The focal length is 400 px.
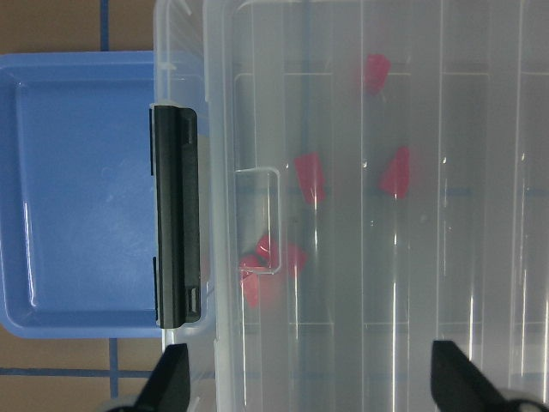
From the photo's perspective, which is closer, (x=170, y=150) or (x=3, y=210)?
(x=170, y=150)

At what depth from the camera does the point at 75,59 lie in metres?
0.431

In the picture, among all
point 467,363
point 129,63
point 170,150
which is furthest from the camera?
point 129,63

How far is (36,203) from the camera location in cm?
47.6

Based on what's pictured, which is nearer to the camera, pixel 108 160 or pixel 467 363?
pixel 467 363

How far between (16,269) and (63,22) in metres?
0.294

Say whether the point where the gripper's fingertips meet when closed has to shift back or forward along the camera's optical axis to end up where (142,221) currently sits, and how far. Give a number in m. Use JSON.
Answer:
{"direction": "forward", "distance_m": 0.316}

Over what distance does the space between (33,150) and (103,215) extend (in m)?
0.113

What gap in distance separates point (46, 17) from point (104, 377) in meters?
0.437

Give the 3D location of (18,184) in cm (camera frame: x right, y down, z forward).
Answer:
(-31.1, -2.4, 47.3)

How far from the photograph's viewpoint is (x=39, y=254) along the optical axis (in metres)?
0.480

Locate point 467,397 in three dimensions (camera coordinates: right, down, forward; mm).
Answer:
(56, 57, 117)

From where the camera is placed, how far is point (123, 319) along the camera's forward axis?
18.61 inches

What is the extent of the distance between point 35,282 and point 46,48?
27.9 cm

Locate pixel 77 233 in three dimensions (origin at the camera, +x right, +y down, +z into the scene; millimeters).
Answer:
(-242, 34, 478)

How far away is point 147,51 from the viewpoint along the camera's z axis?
43.3 cm

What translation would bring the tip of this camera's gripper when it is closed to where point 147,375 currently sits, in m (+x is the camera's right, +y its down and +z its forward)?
(-0.173, 0.152, 0.330)

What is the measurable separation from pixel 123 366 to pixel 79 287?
11.2cm

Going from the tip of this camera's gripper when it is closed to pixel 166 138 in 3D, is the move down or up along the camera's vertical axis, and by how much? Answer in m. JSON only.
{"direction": "up", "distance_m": 0.101}

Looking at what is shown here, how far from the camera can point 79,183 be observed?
0.474 m

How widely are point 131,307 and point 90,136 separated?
0.211 m

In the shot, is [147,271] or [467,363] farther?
[147,271]

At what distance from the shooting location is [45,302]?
484 millimetres

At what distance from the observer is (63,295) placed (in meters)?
0.484

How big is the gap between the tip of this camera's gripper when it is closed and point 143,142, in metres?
0.376

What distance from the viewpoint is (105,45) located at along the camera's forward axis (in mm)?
458

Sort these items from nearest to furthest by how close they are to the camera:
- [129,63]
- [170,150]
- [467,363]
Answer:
[467,363], [170,150], [129,63]
